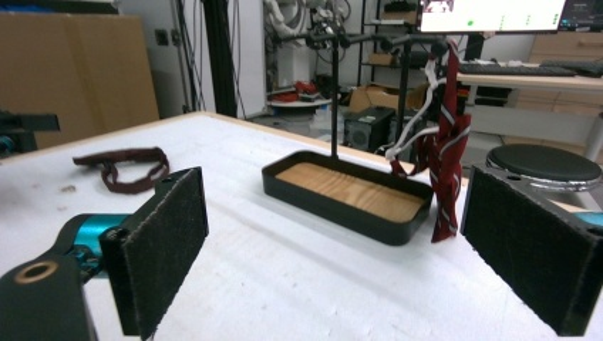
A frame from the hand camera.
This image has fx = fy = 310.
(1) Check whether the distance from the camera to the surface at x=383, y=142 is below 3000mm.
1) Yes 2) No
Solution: 1
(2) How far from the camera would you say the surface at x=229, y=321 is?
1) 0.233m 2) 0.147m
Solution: 1
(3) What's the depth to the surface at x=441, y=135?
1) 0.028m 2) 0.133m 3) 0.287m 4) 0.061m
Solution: 3
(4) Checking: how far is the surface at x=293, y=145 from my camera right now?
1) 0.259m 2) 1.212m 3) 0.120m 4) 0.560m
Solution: 4
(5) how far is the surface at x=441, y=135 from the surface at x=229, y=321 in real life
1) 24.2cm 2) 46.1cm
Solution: 1
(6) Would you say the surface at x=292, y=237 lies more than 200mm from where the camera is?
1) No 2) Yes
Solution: 2
